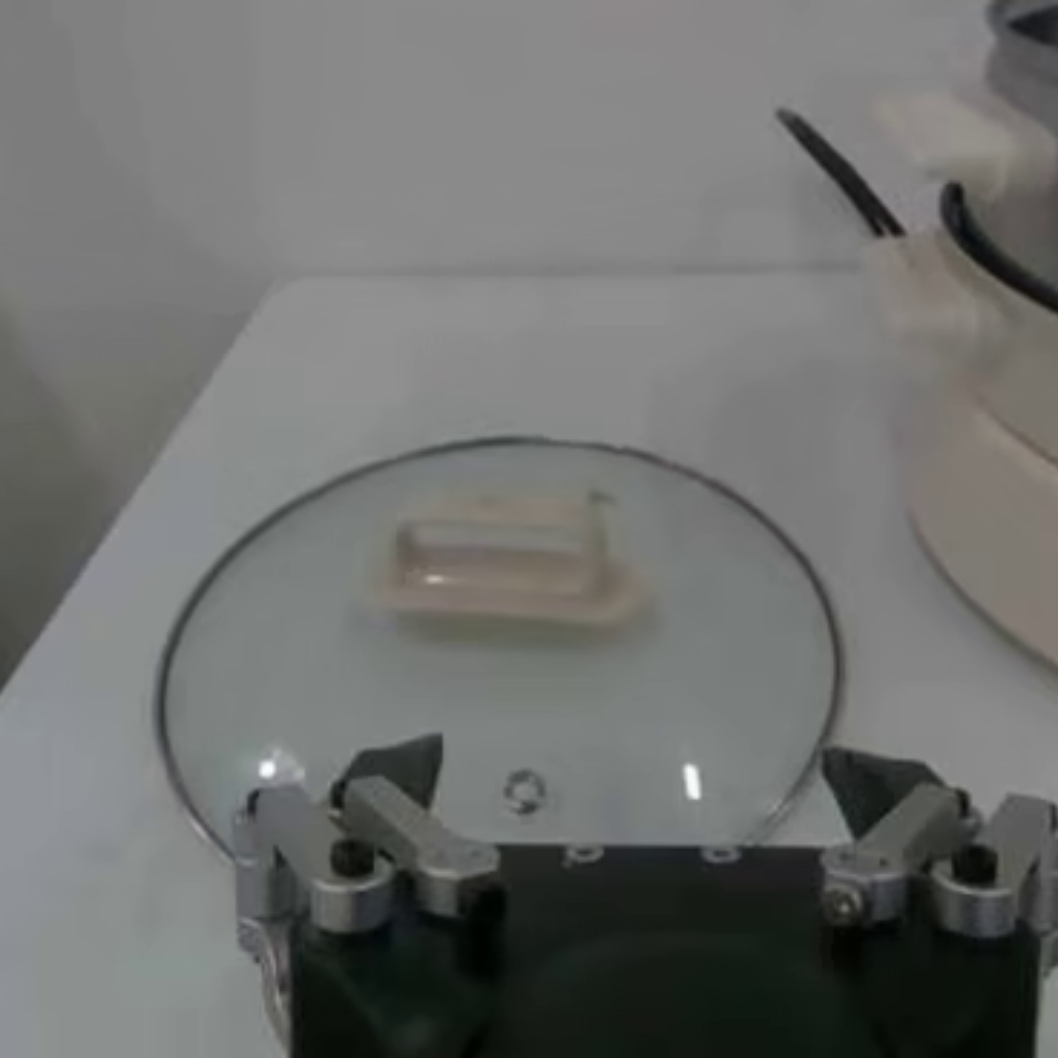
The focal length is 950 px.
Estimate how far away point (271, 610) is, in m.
0.417
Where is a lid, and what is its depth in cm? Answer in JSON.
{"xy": [501, 677], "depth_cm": 38.2}
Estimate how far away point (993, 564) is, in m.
0.382
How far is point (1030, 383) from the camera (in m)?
0.335
